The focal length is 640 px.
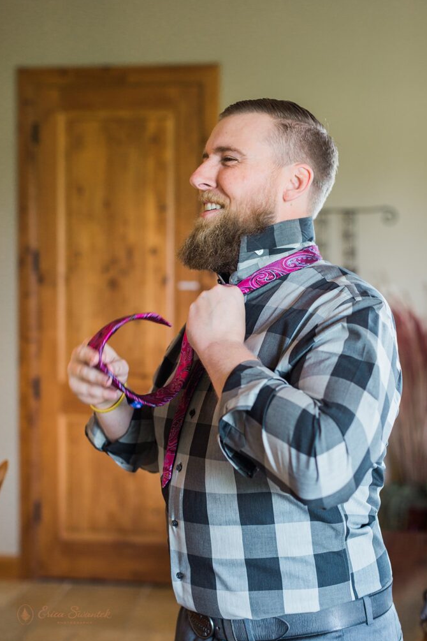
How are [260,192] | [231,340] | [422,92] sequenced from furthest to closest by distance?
1. [422,92]
2. [260,192]
3. [231,340]

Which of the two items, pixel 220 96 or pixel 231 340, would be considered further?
pixel 220 96

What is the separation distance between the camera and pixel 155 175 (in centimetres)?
334

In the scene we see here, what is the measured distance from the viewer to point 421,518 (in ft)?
9.85

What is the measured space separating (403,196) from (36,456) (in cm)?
238

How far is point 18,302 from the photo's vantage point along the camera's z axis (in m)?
3.46

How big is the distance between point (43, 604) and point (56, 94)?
2624mm

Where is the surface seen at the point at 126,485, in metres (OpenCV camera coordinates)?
(-0.46, 0.87, 3.39)

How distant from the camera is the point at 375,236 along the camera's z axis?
330cm

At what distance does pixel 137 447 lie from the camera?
136cm

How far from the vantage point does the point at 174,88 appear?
3.33 m

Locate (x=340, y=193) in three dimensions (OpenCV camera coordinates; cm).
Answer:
(66, -66, 332)

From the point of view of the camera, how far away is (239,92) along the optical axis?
3314 mm

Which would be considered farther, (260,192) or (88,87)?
(88,87)

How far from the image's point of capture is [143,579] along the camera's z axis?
3407 millimetres

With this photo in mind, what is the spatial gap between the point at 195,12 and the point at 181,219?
1.07 meters

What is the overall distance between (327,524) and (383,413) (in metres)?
0.22

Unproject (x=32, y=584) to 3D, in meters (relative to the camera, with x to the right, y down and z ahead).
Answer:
(-0.97, 1.41, 3.42)

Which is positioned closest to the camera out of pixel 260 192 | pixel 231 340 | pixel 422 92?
pixel 231 340

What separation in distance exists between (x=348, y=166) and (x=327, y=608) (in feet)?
8.76

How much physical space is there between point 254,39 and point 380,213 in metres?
1.10

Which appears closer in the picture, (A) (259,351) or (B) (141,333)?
(A) (259,351)

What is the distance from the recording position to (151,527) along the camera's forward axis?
339 cm
